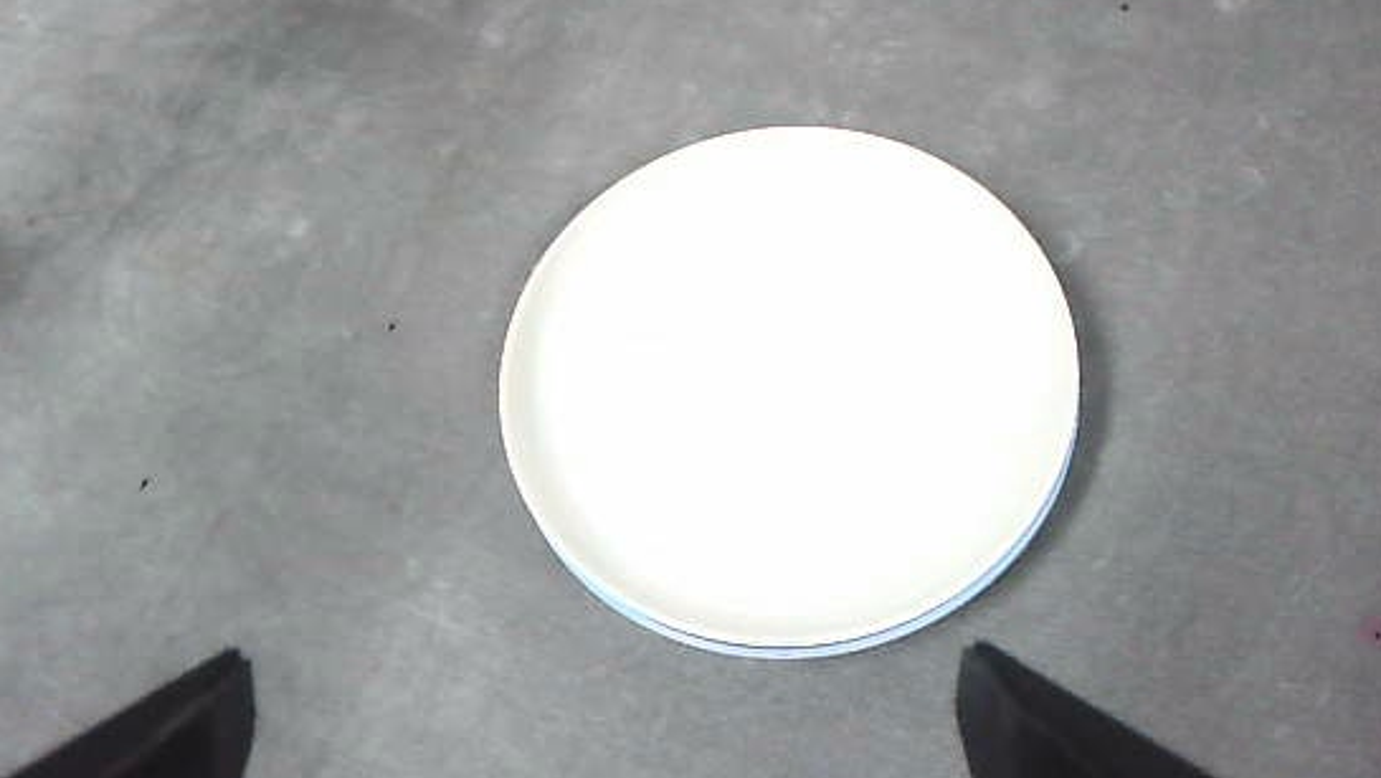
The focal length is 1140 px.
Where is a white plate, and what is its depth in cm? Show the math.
Position in the image: (791, 373)
Endpoints: (500, 391), (1078, 391)
Apparent size = 1078 - 500 = 578 px
Physical size ≈ 21.0 cm
Depth = focal length · physical size / apparent size = 1140 · 21.0 / 578 = 41.4 cm
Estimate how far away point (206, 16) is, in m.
0.618
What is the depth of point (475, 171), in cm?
52.3
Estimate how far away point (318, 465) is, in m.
0.467
